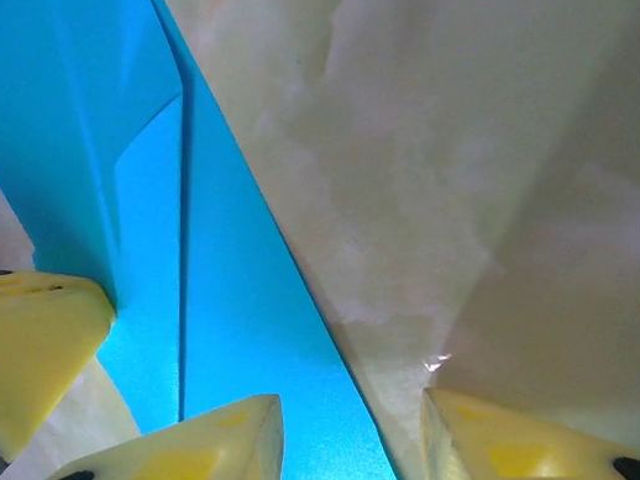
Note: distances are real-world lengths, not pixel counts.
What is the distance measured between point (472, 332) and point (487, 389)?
0.038ft

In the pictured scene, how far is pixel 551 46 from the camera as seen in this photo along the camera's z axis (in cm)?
6.1

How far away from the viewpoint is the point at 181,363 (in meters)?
0.139

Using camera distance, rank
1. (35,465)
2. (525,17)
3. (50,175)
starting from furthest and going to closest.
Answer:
(35,465) > (50,175) > (525,17)

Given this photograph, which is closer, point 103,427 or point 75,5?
point 75,5

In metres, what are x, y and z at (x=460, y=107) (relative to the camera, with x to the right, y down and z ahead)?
(0.021, -0.020, 0.070)

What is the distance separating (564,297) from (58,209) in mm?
136

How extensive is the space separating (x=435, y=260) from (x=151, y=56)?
0.072 meters

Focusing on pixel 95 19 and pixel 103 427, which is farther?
pixel 103 427

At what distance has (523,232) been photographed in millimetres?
72

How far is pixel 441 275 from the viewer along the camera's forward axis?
82 mm

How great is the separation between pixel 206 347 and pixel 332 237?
0.056m

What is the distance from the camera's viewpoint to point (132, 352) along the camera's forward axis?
0.151 meters

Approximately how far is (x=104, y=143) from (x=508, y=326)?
102 mm

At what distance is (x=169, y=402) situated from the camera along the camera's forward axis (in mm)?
150

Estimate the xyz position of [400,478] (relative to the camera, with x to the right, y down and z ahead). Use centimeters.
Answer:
(1.8, 5.3, 10.7)

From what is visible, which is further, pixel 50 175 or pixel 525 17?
pixel 50 175

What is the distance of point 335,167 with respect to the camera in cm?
8.6

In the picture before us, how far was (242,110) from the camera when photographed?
0.093 metres

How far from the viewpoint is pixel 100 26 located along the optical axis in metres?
0.105

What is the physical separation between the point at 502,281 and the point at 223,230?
61mm

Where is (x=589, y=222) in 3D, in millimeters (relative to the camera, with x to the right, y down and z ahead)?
(38, -2, 66)

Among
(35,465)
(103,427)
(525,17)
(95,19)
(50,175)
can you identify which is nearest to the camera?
(525,17)
